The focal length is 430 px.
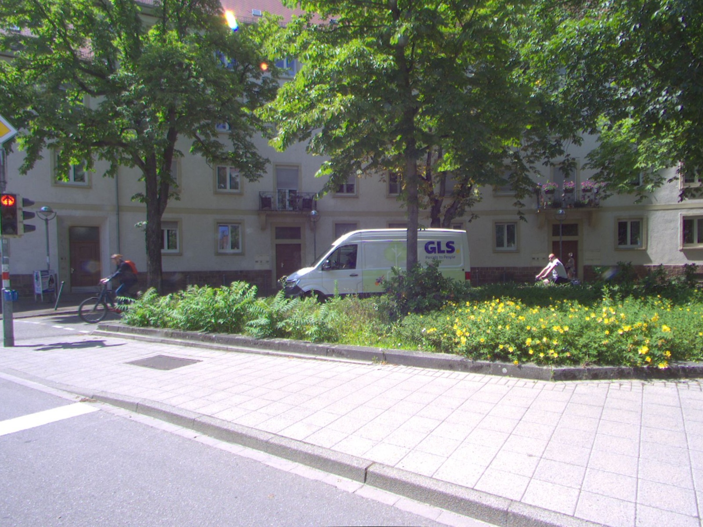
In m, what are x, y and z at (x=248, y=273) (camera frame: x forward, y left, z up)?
(23.07, 5.40, -0.54)

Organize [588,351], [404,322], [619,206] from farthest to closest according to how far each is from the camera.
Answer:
[619,206], [404,322], [588,351]

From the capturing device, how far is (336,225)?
24.2 metres

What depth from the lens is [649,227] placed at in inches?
860

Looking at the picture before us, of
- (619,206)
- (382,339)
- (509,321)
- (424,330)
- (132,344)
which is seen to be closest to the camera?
(509,321)

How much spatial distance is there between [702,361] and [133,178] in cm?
2268

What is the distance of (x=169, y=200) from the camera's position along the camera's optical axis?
21.9 meters

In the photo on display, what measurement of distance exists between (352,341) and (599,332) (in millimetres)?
3561

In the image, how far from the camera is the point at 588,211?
72.7 feet

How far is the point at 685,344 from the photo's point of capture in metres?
4.84

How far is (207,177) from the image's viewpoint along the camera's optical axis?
2258 cm

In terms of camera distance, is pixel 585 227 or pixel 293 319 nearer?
pixel 293 319

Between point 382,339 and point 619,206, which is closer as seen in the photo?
point 382,339

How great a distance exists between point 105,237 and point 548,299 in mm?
20334

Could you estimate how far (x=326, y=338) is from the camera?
23.4 feet

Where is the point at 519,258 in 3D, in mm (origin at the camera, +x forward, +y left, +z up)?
(23626, -9389, 273)

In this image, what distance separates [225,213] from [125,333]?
1379cm

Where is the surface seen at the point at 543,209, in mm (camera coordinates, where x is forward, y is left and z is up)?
(22571, -10273, 2775)

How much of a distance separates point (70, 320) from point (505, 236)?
20.4 m

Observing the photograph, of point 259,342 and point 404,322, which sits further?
point 259,342

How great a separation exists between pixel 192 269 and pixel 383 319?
17.1 m

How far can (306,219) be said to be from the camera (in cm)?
2376

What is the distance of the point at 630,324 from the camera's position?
504cm
